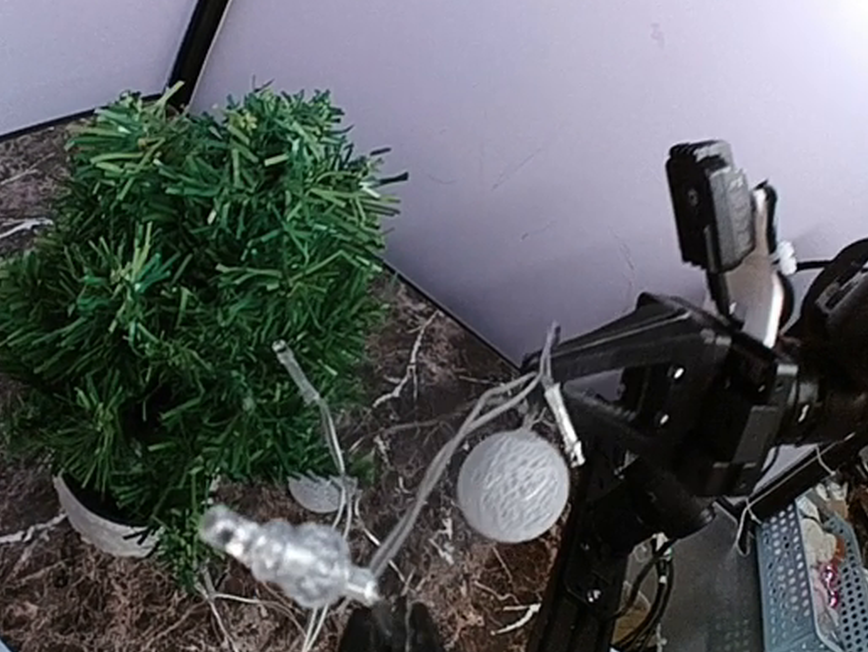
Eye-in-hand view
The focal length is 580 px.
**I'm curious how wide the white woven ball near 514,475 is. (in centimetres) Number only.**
4.9

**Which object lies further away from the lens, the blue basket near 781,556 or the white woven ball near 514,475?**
blue basket

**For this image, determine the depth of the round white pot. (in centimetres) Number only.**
29.2

